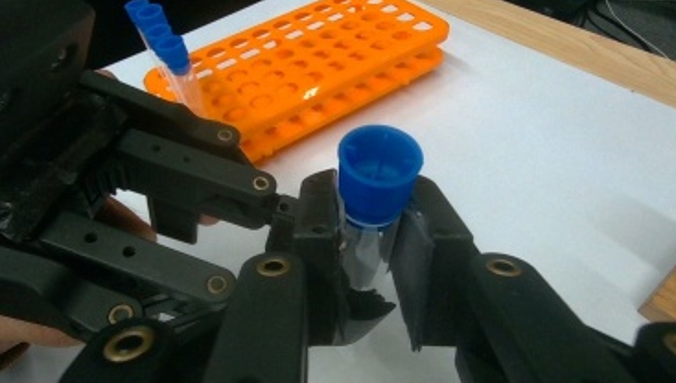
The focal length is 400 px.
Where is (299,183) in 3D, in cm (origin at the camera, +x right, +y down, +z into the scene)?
(-3.0, -0.6, 30.4)

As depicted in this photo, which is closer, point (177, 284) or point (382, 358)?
point (177, 284)

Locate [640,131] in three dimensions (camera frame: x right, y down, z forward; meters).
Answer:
(0.227, -0.045, 0.306)

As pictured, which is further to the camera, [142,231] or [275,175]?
[275,175]

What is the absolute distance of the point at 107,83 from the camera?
0.413 ft

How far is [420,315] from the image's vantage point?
79 millimetres

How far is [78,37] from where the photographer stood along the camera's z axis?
105mm

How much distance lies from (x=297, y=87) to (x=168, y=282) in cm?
23.1

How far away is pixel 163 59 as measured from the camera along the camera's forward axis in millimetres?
232

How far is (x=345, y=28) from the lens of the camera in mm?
360

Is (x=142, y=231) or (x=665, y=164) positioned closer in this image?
(x=142, y=231)

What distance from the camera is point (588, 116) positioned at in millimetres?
321

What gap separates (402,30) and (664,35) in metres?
1.603

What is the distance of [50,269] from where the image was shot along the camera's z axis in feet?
0.285

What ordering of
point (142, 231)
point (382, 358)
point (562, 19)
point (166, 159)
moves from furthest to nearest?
1. point (562, 19)
2. point (382, 358)
3. point (142, 231)
4. point (166, 159)

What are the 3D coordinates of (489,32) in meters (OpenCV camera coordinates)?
(0.155, -0.164, 0.411)

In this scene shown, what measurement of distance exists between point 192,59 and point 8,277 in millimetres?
298

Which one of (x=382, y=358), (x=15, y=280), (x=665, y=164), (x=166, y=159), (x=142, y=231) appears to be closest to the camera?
(x=15, y=280)

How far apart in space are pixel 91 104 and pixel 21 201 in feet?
0.131

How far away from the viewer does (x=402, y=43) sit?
12.93 inches

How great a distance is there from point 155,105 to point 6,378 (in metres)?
0.216

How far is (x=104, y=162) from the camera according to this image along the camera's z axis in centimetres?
11.9

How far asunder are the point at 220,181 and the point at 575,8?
69.19 inches
